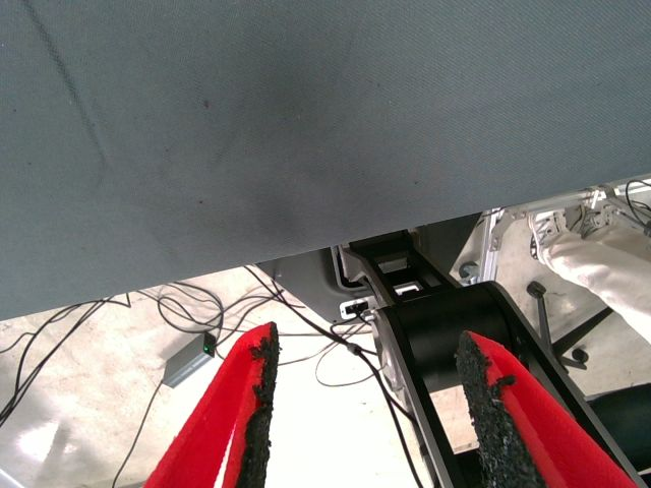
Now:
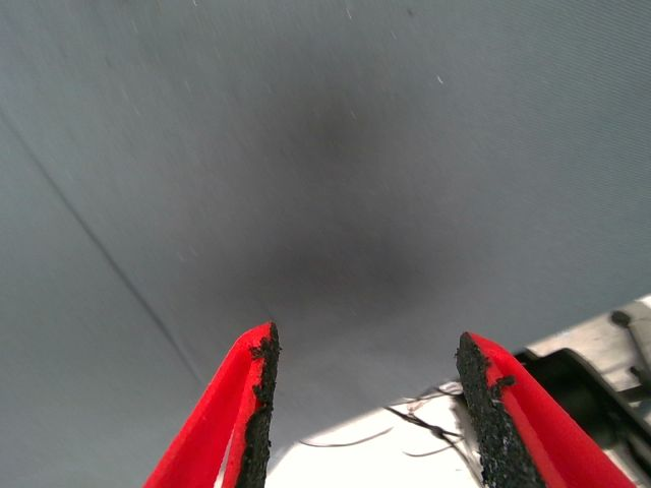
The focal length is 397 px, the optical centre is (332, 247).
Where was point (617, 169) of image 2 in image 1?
[610, 20]
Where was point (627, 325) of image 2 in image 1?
[541, 296]
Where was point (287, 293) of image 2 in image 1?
[228, 71]
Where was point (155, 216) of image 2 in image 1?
out of view
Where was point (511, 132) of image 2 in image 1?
out of view
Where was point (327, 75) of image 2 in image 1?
out of view
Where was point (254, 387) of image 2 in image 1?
on the gripper
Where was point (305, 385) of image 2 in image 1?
[233, 201]
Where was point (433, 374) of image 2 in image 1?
[372, 221]
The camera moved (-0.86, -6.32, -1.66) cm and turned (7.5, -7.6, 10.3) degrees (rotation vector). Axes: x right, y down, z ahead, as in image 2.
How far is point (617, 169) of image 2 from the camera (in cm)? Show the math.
Same point in image 1: (610, 20)
Lens distortion: small
Without the rotation = (610, 20) rotated by (-7.5, 7.6, -10.3) degrees = (627, 16)
Disparity in y = 16 − 169 = -153 px
Pixels from centre = 16 − 247 = -231 px
Depth = (focal length × move down − pixels from centre × move ahead) ÷ disparity = (397 × (-6.32) − (-231) × (-1.66)) ÷ (-153) = (-2509.04 − 383.46) ÷ (-153) = -2892.5 ÷ (-153) = 18.9 cm
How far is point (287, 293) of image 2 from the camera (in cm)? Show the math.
Same point in image 1: (228, 71)
Lens distortion: small
Without the rotation = (228, 71) rotated by (-7.5, 7.6, -10.3) degrees = (263, 149)
Disparity in y = 149 − 293 = -144 px
Pixels from centre = 149 − 247 = -98 px
Depth = (focal length × move down − pixels from centre × move ahead) ÷ disparity = (397 × (-6.32) − (-98) × (-1.66)) ÷ (-144) = (-2509.04 − 162.68) ÷ (-144) = -2671.72 ÷ (-144) = 18.6 cm
